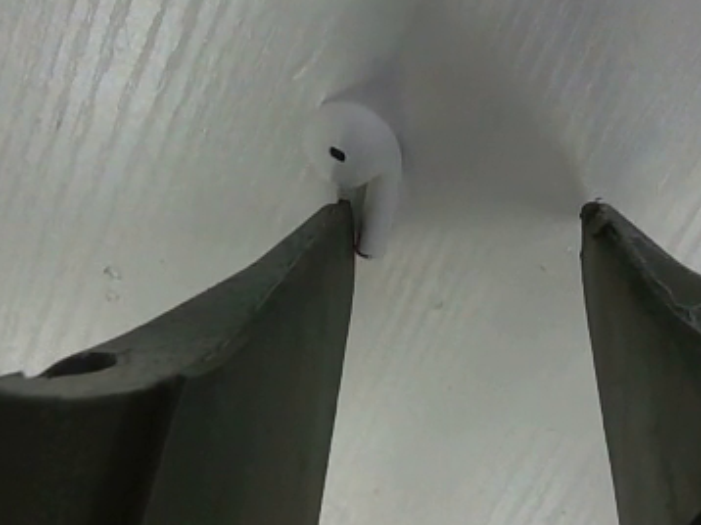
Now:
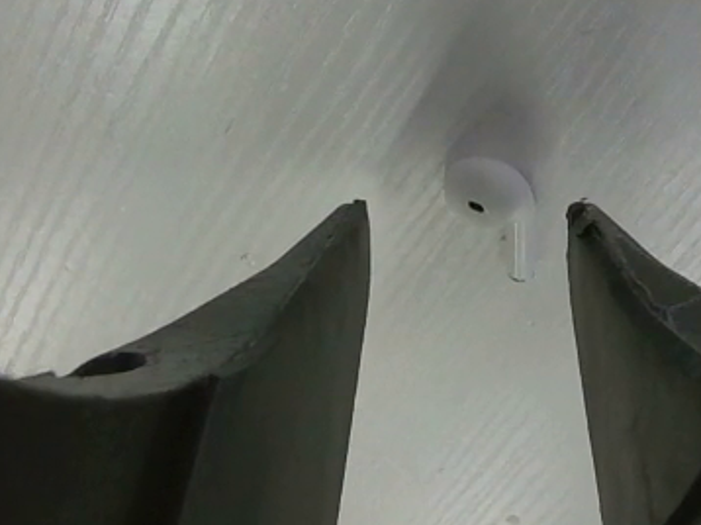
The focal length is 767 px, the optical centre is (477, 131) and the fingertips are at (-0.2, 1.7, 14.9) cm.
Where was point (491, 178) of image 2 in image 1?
[355, 124]
